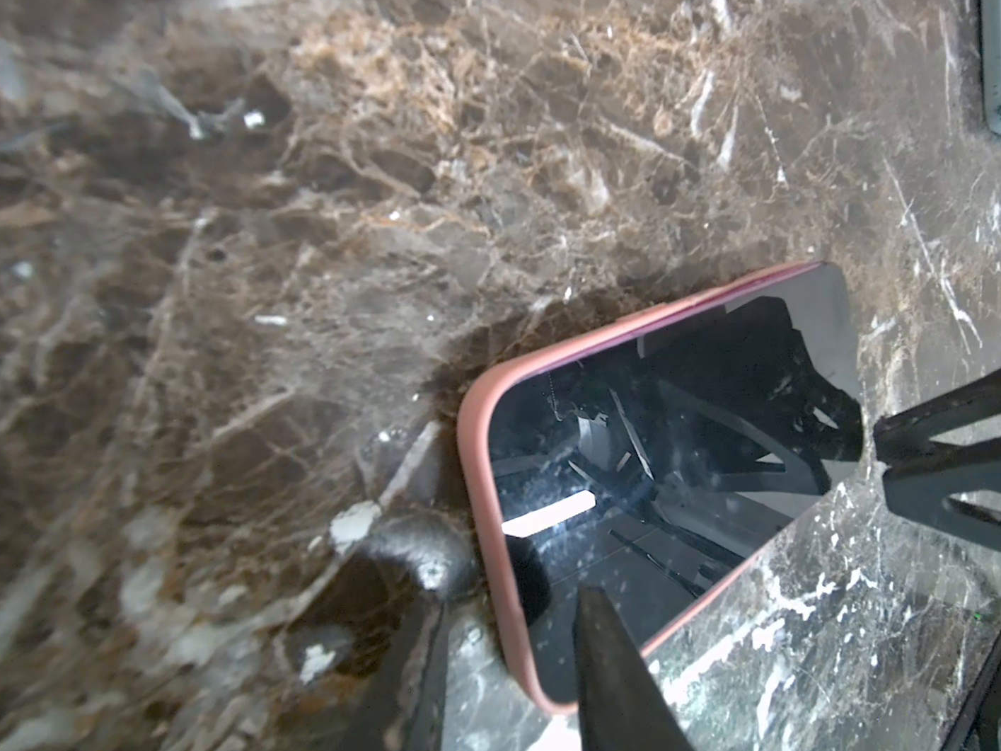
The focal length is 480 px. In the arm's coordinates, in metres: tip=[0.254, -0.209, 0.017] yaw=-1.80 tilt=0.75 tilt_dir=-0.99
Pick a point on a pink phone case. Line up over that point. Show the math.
Pink phone case: at (508, 373)
Going straight down, the gripper lands at: (500, 619)
Error right in the picture: about 0.000 m
Error up in the picture: about 0.046 m
Picture right, in the arm's axes = (cos(yaw), sin(yaw)) = (cos(-1.80), sin(-1.80)) = (-0.227, -0.974)
Picture up, in the arm's axes = (-sin(yaw), cos(yaw)) = (0.974, -0.227)
Move = error right * picture right + error up * picture up = 0.000 * (-0.227, -0.974) + 0.046 * (0.974, -0.227) = (0.045, -0.010) m
Target = tip + move = (0.254, -0.209) + (0.045, -0.010) = (0.299, -0.219) m
Length of the move = sqrt(0.045^2 + (-0.010)^2) = 0.046 m
Already lined up (within 0.02 m)? 0.046 >= 0.02, so no
